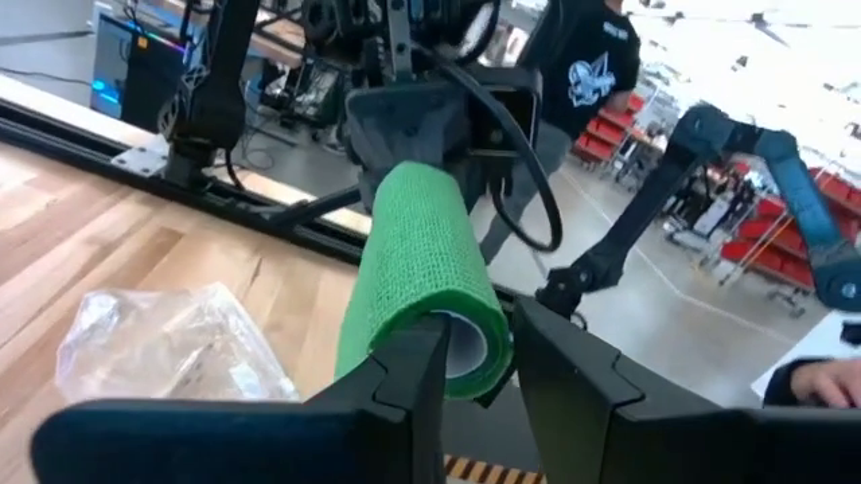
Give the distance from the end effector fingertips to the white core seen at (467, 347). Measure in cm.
0.7cm

